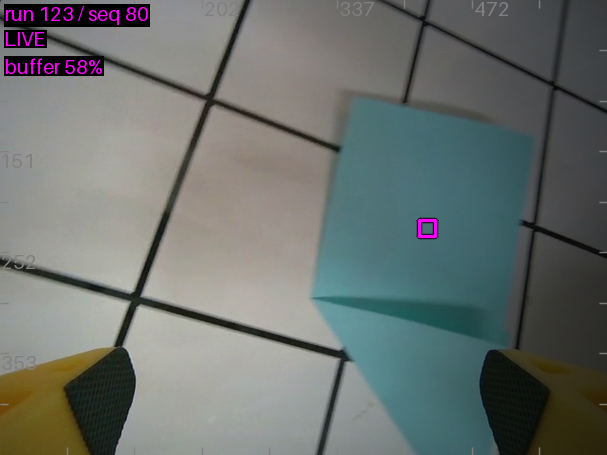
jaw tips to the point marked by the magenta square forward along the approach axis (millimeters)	115
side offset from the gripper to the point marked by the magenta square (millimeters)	right: 66
